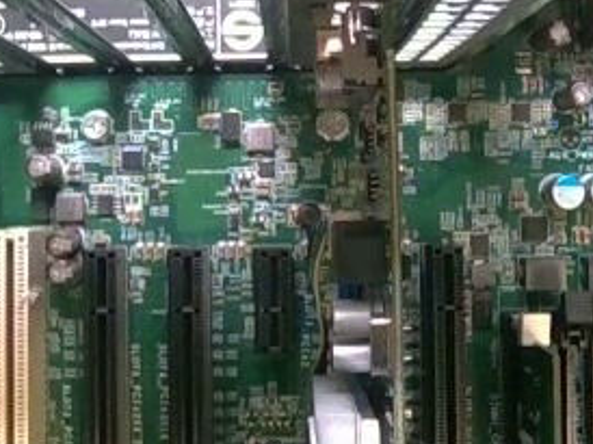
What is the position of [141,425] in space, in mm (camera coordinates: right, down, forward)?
(-38, 50, 214)

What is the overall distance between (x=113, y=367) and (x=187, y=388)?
1.9 cm

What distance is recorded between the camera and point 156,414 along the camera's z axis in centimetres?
21.4

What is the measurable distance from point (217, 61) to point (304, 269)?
55 millimetres

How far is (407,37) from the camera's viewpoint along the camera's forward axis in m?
0.16

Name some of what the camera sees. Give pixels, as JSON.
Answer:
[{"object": "gpu", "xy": [351, 345]}]

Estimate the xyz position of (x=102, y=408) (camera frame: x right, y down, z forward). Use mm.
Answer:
(-47, 45, 212)

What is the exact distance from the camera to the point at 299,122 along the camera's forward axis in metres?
0.21

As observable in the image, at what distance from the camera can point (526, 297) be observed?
0.701 ft

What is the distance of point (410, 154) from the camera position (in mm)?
213

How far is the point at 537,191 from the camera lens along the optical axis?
0.21 meters

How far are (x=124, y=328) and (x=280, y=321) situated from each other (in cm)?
3.9

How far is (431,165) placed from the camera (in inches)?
8.37

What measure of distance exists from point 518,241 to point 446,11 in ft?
0.29

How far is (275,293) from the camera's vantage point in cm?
20.8
